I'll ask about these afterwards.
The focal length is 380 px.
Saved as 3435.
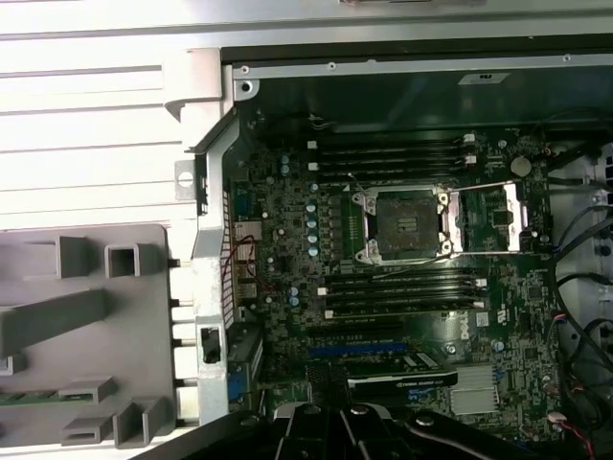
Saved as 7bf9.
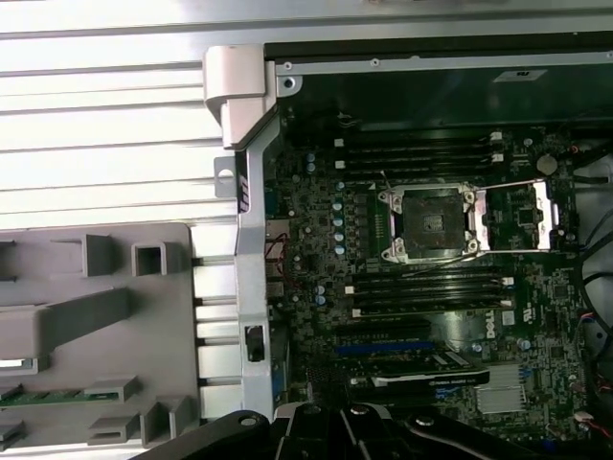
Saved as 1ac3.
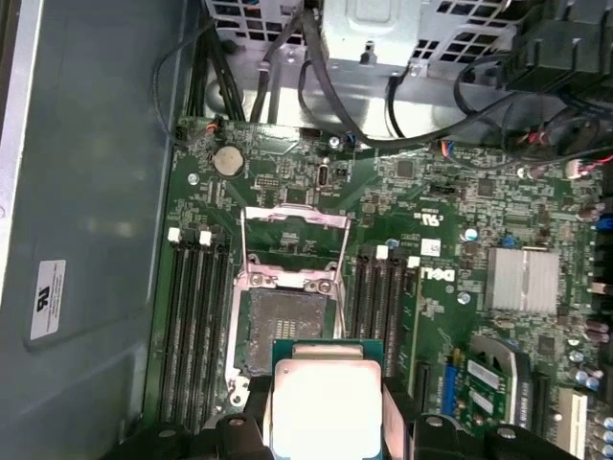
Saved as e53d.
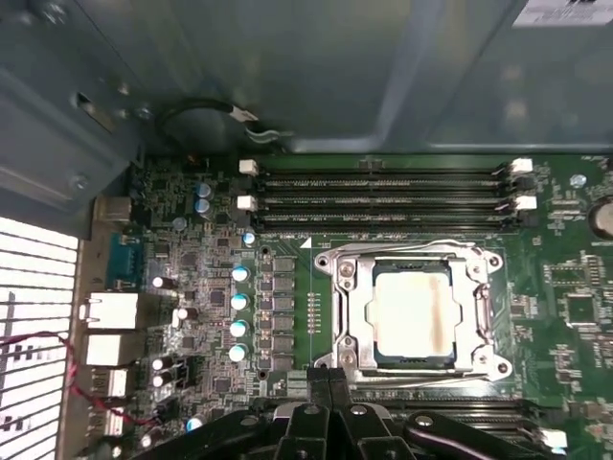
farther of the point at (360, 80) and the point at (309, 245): the point at (309, 245)
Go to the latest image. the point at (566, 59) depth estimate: 14.0 cm
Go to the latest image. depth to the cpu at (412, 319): 19.6 cm
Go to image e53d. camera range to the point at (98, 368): 18.7 cm
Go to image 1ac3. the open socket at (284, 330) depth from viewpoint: 25.7 cm
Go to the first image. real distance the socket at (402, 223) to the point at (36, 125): 37.9 cm
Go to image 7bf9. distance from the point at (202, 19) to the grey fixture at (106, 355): 35.0 cm
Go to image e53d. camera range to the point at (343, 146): 22.1 cm
